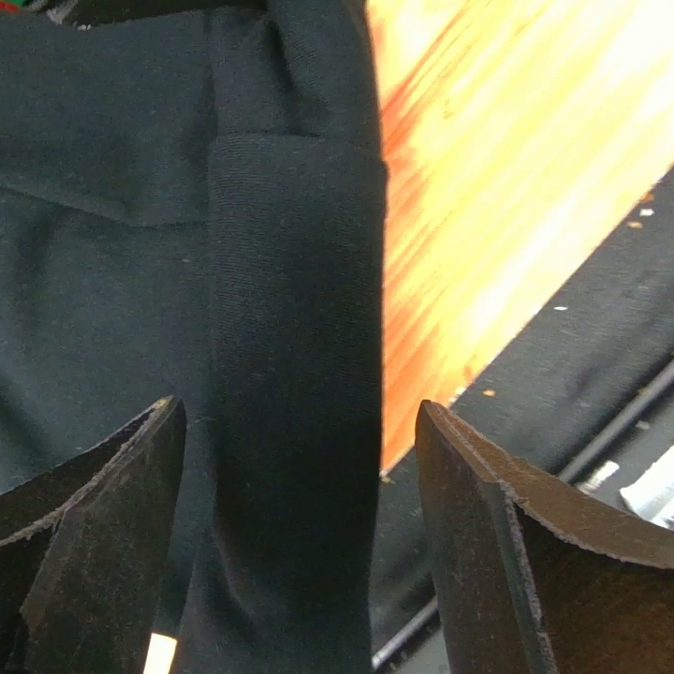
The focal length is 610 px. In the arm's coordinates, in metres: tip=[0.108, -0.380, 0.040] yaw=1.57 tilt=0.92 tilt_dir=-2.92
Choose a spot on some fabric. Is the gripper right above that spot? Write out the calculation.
Fabric: pixel (105, 185)
Going straight down, the gripper lands at: (308, 417)
Error right in the picture: about -0.067 m
Error up in the picture: about 0.067 m
Picture right, in the arm's axes = (cos(yaw), sin(yaw)) = (cos(1.57), sin(1.57)) = (0.001, 1.000)
Picture up, in the arm's axes = (-sin(yaw), cos(yaw)) = (-1.000, 0.001)
Move = error right * picture right + error up * picture up = -0.067 * (0.001, 1.000) + 0.067 * (-1.000, 0.001) = (-0.067, -0.067) m
New position = tip + move = (0.108, -0.380) + (-0.067, -0.067) = (0.041, -0.447) m
Distance to move = sqrt((-0.067)^2 + (-0.067)^2) = 0.095 m
Lined up (within 0.02 m)? 0.095 >= 0.02, so no
